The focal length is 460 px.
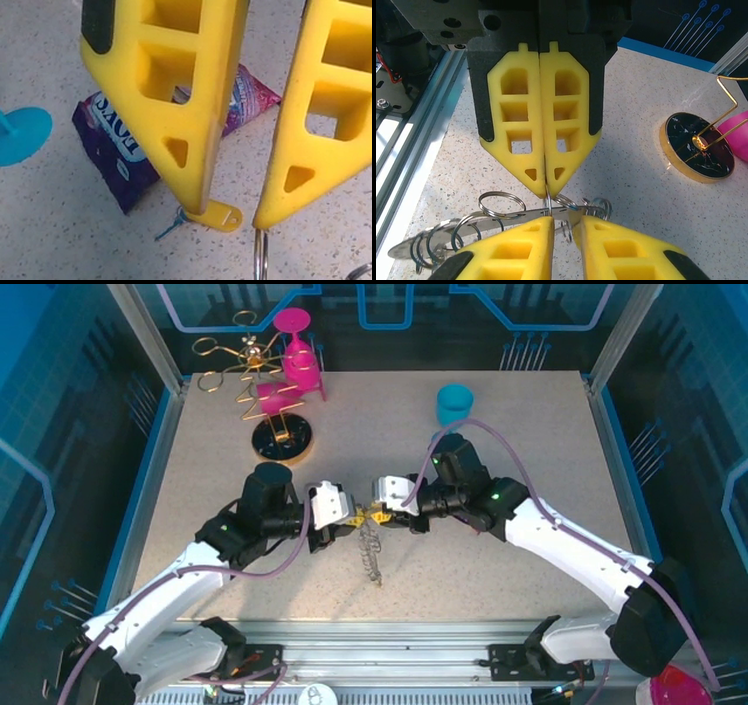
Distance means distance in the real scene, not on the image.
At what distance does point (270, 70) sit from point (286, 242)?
0.606 ft

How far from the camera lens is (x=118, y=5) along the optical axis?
0.083 metres

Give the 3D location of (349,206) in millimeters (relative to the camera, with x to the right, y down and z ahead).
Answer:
(120, 49, 326)

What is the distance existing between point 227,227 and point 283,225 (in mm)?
42

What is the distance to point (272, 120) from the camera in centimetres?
40.0

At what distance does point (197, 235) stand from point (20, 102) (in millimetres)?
271

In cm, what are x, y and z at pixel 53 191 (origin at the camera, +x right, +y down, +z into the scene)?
(-11.3, 4.4, 42.0)

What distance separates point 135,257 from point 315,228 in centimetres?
13.7

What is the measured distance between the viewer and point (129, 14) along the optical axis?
3.25 inches

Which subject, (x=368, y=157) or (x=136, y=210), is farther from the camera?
(x=136, y=210)

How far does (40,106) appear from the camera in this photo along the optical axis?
50.1cm

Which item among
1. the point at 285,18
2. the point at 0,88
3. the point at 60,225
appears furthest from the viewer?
the point at 0,88

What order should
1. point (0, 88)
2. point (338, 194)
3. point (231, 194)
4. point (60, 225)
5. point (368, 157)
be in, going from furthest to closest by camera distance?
point (0, 88) → point (60, 225) → point (231, 194) → point (338, 194) → point (368, 157)

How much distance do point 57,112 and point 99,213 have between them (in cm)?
14.4

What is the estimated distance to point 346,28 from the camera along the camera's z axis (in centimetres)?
7.7

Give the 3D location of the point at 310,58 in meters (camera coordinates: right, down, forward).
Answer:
(0.021, -0.014, 0.078)

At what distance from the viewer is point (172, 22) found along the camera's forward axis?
93 millimetres

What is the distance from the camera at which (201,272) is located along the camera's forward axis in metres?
0.329

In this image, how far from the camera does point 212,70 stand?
82 mm

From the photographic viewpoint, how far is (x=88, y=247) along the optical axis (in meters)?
0.372

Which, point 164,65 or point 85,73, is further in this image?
point 85,73

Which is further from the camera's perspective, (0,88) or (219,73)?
(0,88)

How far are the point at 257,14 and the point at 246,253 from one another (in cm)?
28.2
